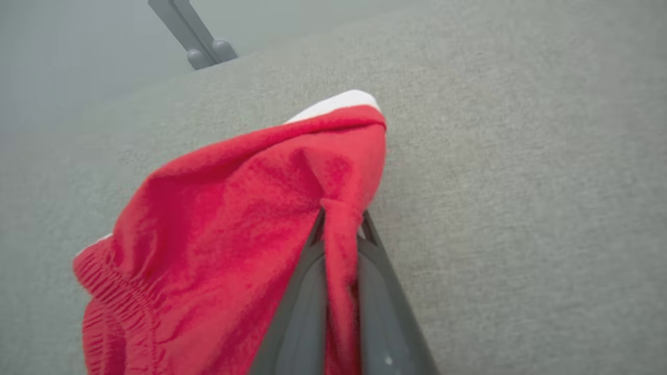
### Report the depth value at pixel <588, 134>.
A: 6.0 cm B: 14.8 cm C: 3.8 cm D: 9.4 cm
B

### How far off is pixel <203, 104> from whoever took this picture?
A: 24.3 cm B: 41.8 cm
A

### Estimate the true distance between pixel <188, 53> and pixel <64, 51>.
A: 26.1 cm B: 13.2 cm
A

